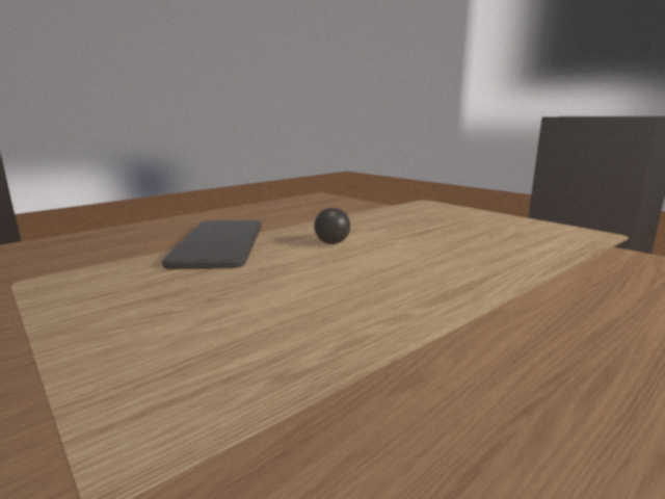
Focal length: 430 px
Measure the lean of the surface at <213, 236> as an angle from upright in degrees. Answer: 90
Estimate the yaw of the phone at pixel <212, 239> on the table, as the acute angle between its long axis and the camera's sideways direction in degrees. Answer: 87
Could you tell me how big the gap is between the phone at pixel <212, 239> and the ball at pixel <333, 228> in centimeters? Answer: 6.5
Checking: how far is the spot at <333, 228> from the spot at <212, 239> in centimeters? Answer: 12.9
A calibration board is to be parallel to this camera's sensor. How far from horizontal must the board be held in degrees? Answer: 72
